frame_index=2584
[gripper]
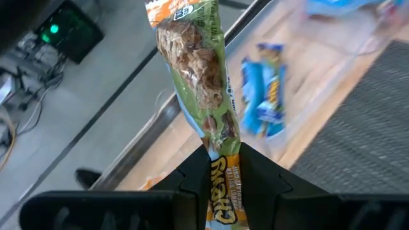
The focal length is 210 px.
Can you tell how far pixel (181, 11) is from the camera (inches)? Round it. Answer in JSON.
{"result_in": 4}

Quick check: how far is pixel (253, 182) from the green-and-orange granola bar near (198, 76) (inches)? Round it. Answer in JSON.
{"result_in": 2}

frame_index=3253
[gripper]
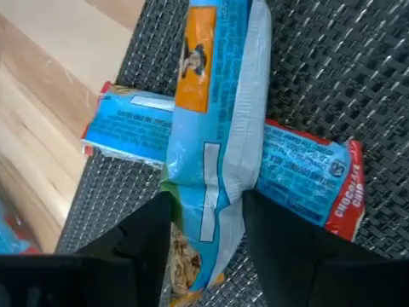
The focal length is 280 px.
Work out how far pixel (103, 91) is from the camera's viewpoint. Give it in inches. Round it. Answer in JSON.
{"result_in": 5}

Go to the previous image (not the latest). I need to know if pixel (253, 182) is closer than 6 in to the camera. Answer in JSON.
{"result": true}

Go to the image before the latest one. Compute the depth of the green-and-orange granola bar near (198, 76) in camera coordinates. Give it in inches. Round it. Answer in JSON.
{"result_in": 3}

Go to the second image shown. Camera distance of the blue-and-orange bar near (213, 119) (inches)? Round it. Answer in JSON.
{"result_in": 4}

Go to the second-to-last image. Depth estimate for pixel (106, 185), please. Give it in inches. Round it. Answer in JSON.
{"result_in": 14}

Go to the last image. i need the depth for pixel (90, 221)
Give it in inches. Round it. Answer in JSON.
{"result_in": 7}

